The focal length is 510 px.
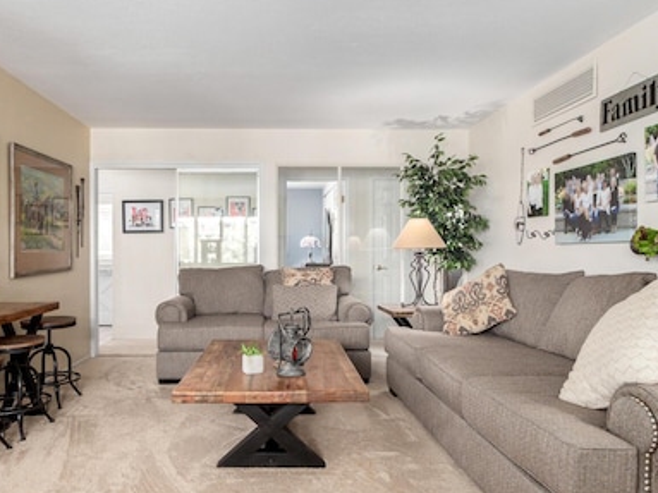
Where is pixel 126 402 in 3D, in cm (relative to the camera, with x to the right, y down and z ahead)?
(-145, 111, 351)

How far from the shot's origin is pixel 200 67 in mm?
3514

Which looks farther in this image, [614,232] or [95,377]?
[95,377]

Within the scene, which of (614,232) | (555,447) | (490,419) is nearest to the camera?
(555,447)

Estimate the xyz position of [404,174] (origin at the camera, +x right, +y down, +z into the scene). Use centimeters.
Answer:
(73, -73, 526)

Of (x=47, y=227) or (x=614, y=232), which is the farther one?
(x=47, y=227)

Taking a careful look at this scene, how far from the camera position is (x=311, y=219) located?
578cm

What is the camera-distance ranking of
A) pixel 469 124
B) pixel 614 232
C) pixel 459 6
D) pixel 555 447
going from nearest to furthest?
pixel 555 447, pixel 459 6, pixel 614 232, pixel 469 124

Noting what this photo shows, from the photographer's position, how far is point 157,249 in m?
6.14

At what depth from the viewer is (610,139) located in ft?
11.2

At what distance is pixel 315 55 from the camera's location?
340cm

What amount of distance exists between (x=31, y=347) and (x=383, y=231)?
390cm

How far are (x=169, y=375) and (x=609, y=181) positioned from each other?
11.2 feet

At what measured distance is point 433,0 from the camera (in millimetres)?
2703

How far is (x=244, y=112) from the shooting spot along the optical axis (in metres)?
4.75

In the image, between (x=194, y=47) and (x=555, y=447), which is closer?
(x=555, y=447)

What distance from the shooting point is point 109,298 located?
6637mm

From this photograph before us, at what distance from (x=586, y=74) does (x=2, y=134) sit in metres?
4.04

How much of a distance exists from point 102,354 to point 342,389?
3733mm

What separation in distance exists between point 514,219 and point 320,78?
210 centimetres

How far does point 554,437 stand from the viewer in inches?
68.1

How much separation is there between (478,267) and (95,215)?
4.00m

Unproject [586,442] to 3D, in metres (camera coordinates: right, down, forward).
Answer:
(0.77, 0.59, 1.65)
